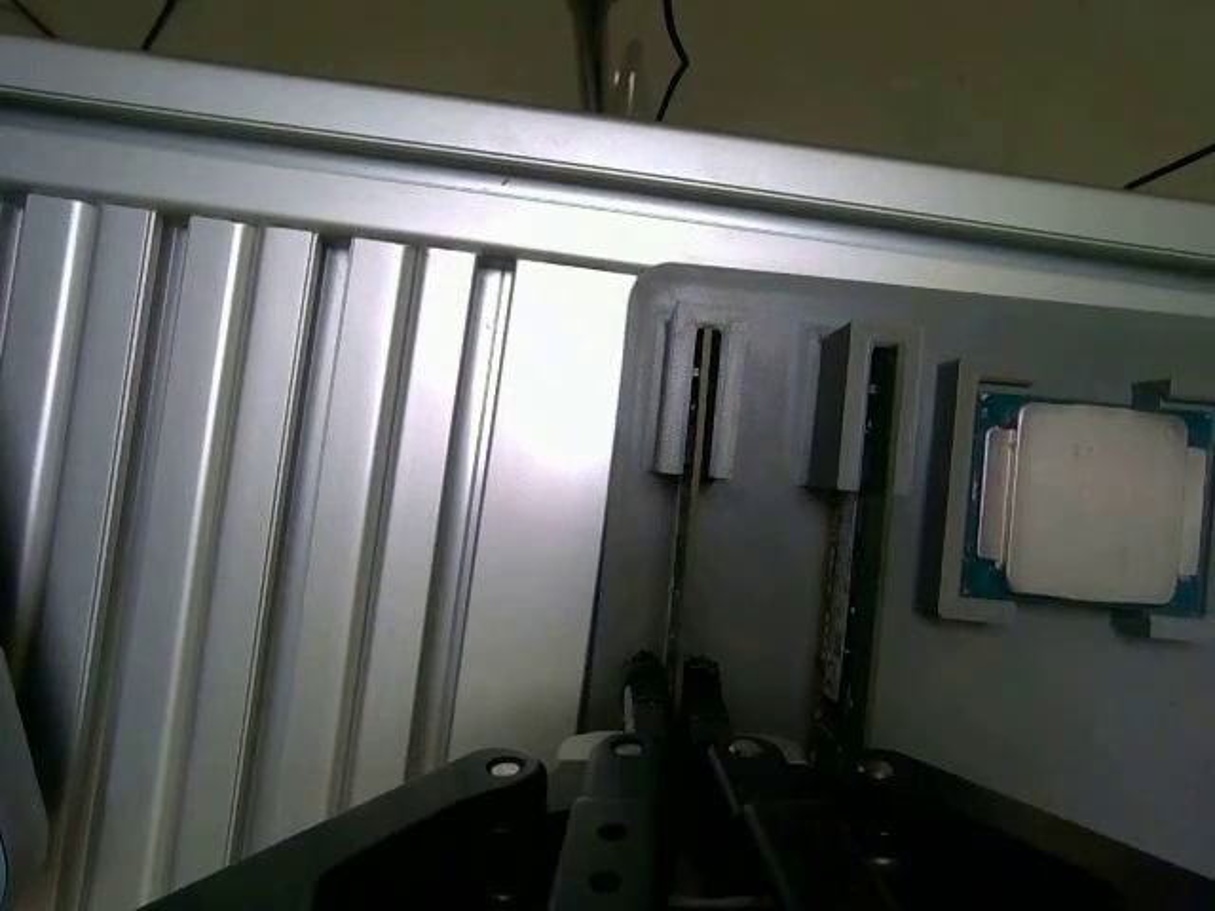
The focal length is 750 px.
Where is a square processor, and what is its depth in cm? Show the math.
Position in the image: (1086, 511)
Endpoints: (1081, 602), (1098, 405)
Size in the image = sqrt((1098 - 1081)**2 + (602 - 405)**2) = 198 px
True size ~ 4.3 cm
Depth = focal length * true size / size in the image = 750 * 4.3 / 198 = 16.3 cm
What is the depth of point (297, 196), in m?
0.18
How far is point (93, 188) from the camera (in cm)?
17.7
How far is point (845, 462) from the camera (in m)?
0.15
